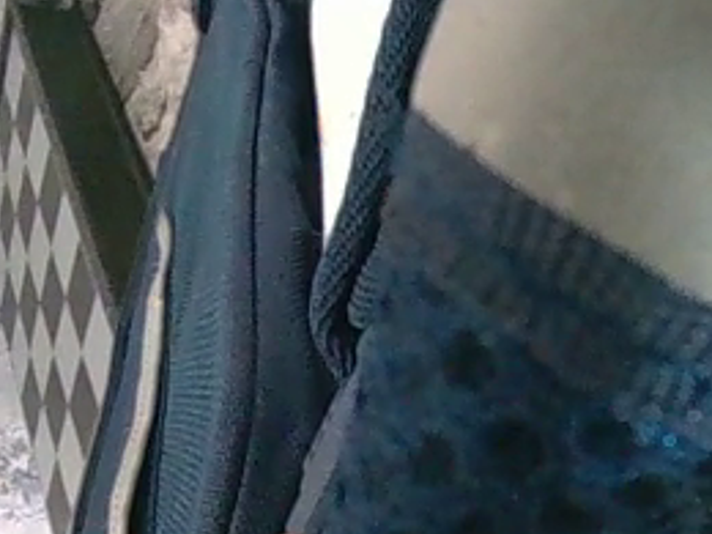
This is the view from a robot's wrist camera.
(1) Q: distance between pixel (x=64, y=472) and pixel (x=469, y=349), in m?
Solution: roughly 0.551 meters
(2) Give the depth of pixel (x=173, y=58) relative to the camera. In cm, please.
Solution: Estimated at 54.1 centimeters.
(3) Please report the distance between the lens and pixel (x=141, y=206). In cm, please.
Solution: I'd say 54.4 centimeters.
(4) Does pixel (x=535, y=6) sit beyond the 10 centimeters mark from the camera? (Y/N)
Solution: N
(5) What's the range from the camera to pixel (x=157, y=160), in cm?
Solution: It's 56.6 centimeters away.
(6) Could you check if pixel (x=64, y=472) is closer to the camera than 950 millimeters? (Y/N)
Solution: Y
